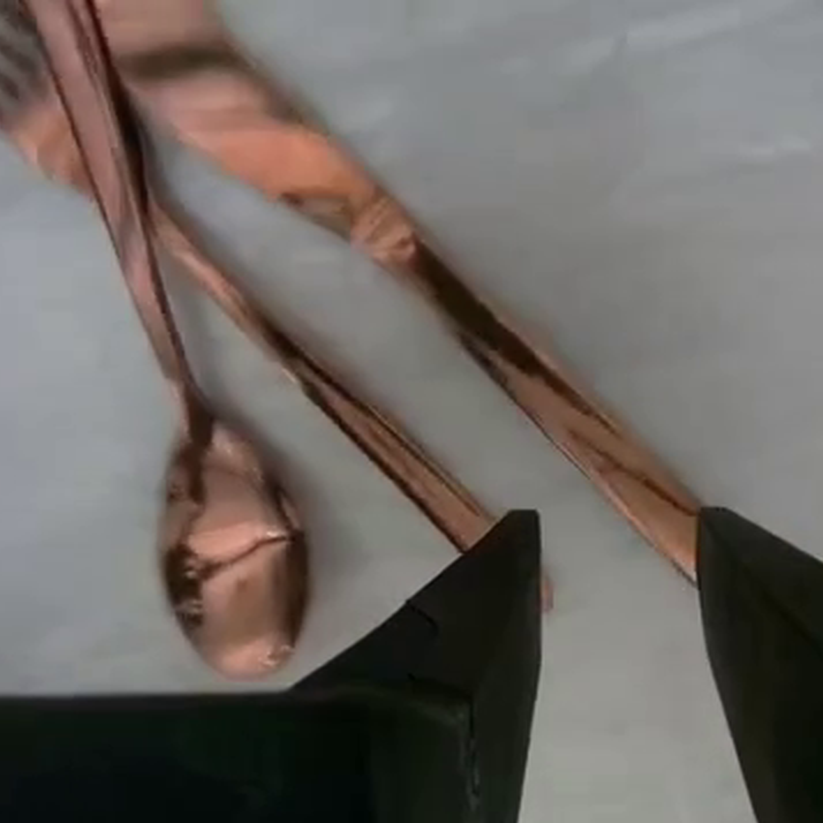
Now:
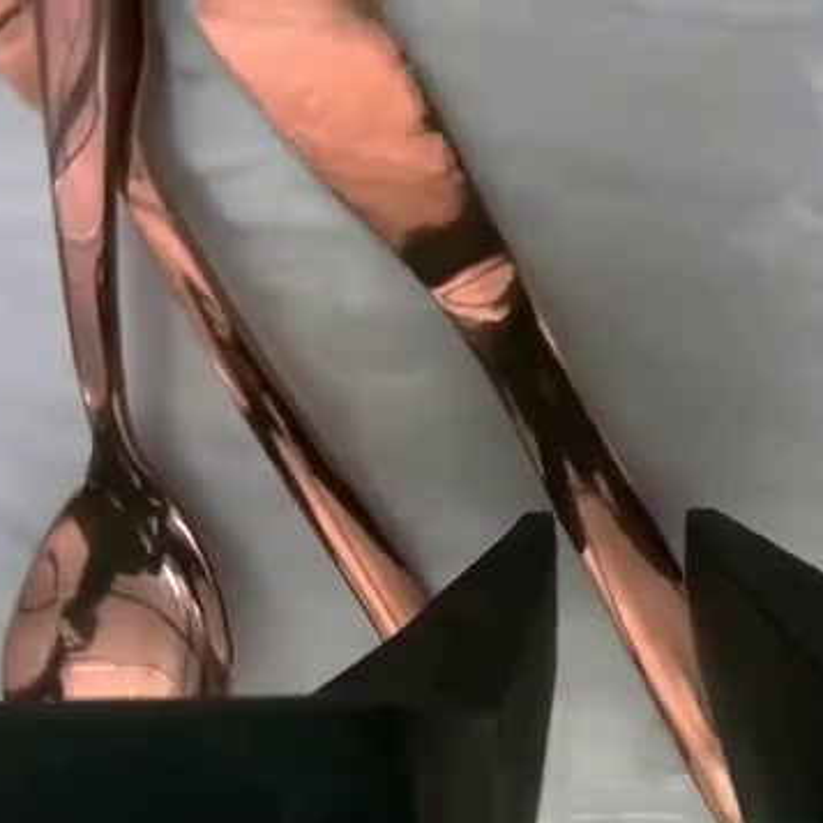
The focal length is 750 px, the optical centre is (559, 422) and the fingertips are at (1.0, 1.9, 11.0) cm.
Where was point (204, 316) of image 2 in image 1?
[228, 301]
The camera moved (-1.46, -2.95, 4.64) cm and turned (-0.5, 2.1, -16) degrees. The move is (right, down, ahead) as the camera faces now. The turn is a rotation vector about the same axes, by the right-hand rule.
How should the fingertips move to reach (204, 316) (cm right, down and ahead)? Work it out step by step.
Same point in image 1: (228, 301)
Lens distortion: small
Without the rotation = (228, 301) rotated by (0.5, -2.1, 16) degrees = (243, 200)
Disparity in y = 200 - 316 = -116 px
Pixels from centre = 200 - 422 = -222 px
Depth = (focal length · move down - pixels from centre · move ahead) / disparity = (750 · (-2.95) - (-222) · 4.64) / (-116) = (-2212.5 - (-1030.08)) / (-116) = -1182.42 / (-116) = 10.2 cm
Right of the camera = (x - centre x) · depth / focal length = (204 - 559) · 10.2 / 750 = -4.8 cm
Down from the camera = (y - centre y) · depth / focal length = (316 - 422) · 10.2 / 750 = -1.4 cm
Offset = (right, down, depth) - fingertips = (-4.8, -1.4, 10.2) - (1.0, 1.9, 11.0) = (-5.8, -3.3, -0.8) cm
Between the fingers? no
